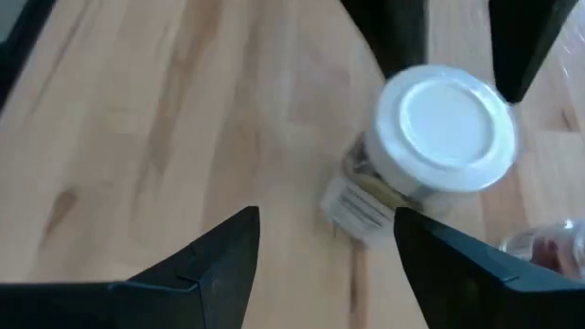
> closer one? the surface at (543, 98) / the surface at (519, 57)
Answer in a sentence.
The surface at (519, 57) is closer to the camera.
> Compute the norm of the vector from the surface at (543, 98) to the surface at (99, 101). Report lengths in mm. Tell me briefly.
Around 327 mm, point to point.
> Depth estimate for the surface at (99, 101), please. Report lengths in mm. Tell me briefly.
Maybe 212 mm.
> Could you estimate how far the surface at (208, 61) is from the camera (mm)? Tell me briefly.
229 mm, roughly.
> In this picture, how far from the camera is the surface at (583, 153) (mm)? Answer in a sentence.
It's 215 mm away.
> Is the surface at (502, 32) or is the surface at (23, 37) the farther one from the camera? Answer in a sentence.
The surface at (23, 37) is further.
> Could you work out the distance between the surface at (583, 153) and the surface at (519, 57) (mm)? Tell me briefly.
roughly 129 mm
